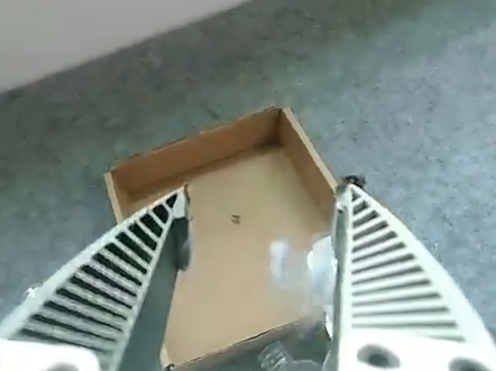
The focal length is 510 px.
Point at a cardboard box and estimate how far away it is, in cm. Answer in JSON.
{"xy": [258, 181], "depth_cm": 41.7}
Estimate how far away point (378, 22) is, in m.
0.514
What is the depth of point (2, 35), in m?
0.462
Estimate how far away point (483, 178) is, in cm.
39.7
